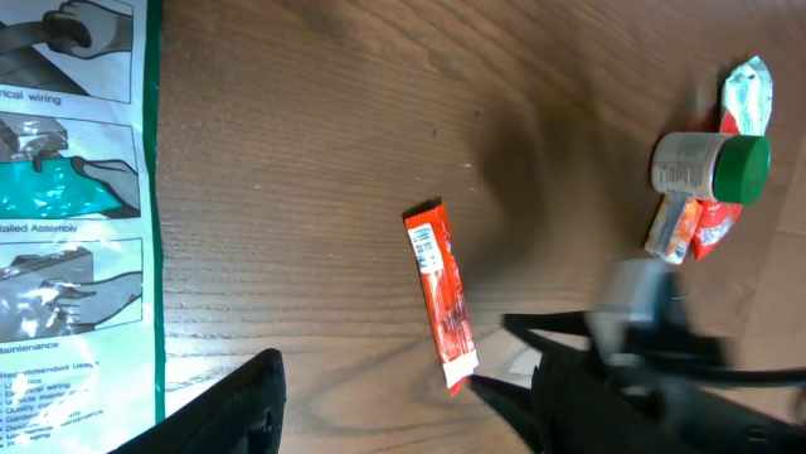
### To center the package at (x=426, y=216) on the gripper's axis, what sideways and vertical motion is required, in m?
0.014 to the right / 0.042 down

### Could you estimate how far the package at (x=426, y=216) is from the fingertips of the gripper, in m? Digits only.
0.184

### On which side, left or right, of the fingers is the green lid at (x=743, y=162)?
right

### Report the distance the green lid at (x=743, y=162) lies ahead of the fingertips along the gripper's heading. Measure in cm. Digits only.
28.3

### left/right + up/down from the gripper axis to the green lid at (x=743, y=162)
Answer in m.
0.304 to the right / 0.035 down

